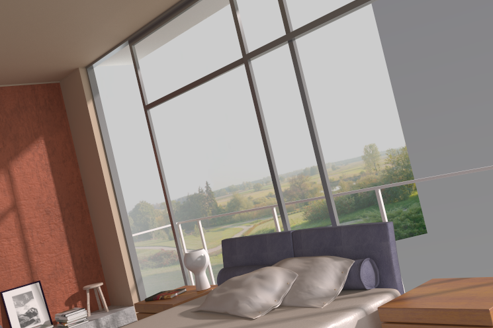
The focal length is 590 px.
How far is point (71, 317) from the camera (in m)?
6.589
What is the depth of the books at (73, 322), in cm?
658.4
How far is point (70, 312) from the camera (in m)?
6.595
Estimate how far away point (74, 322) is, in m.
6.596
